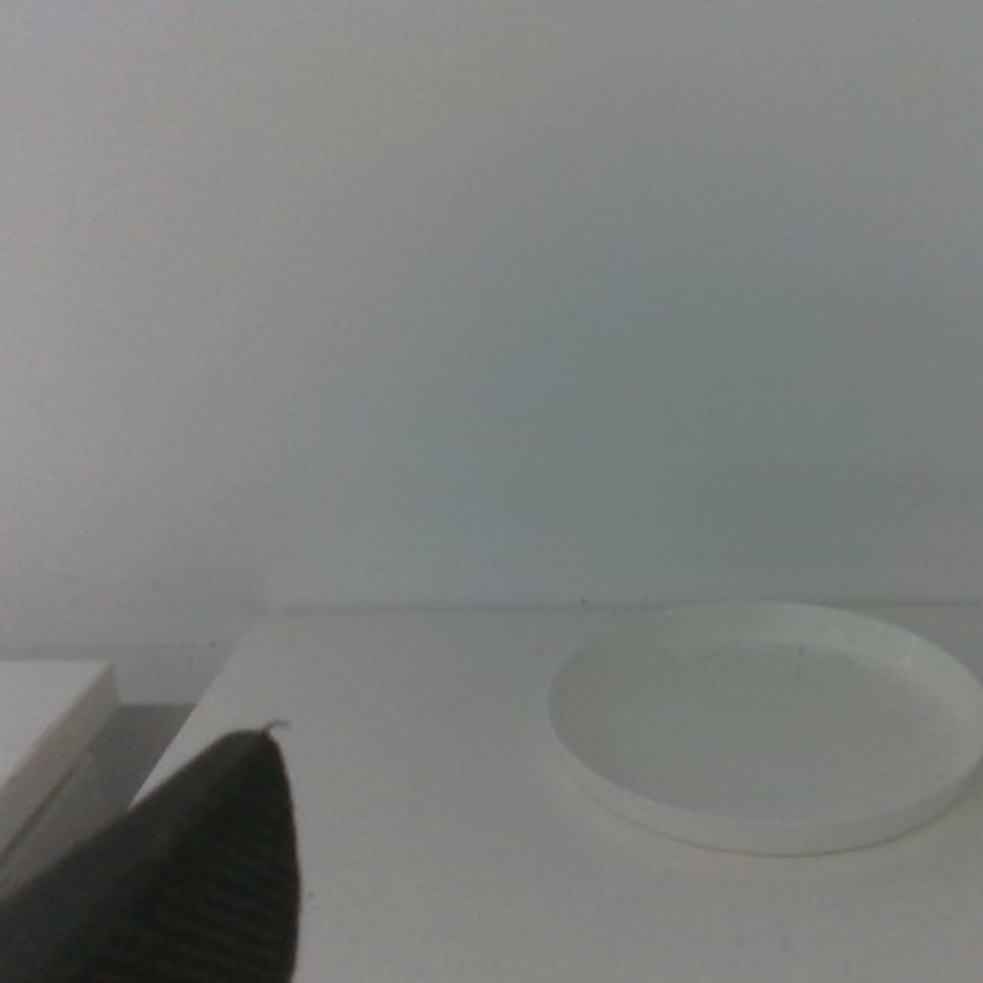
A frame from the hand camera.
Which way should the end effector shift to line up with the white bowl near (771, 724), left or right? Answer in a sentence.
I'm going with right.
How far should I advance the hand so its fingertips are level with the white bowl? Tell me briefly.
Close to 0.365m.
